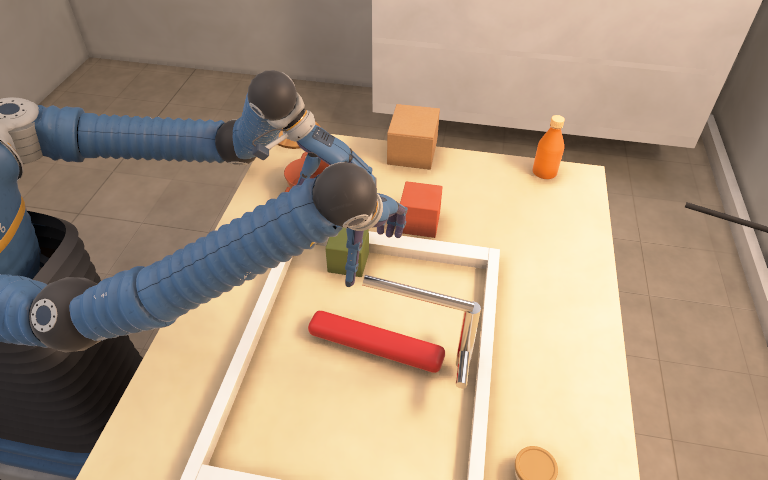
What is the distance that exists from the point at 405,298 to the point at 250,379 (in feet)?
1.194

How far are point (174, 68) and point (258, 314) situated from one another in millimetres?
2983

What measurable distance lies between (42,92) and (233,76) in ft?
3.542

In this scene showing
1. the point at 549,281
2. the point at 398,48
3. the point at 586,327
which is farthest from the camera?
the point at 398,48

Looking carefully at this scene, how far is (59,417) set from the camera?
159.3cm

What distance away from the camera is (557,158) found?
1536 millimetres

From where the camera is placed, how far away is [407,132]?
1551mm

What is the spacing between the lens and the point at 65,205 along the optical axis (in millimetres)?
2836

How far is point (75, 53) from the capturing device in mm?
3694

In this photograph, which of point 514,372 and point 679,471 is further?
point 679,471

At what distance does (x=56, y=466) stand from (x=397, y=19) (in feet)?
6.755

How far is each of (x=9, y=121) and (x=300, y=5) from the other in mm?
2236

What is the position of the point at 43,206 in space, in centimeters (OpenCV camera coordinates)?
(-160.5, -15.8, 283.0)

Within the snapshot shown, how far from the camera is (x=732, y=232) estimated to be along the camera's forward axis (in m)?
2.731

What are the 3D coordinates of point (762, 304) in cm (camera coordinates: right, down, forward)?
(150.0, 25.6, 238.0)

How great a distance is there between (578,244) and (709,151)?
2162 millimetres

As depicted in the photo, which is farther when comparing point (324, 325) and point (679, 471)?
point (679, 471)

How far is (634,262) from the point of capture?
2.606 meters

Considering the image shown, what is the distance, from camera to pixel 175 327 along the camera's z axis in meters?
1.237

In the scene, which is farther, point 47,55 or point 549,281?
point 47,55

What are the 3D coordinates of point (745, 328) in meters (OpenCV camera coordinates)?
(1.421, 0.348, 2.361)

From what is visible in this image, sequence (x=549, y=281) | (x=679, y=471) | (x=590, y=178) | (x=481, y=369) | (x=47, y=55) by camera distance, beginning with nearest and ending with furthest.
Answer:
(x=481, y=369) → (x=549, y=281) → (x=590, y=178) → (x=679, y=471) → (x=47, y=55)

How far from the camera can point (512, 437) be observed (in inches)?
42.25
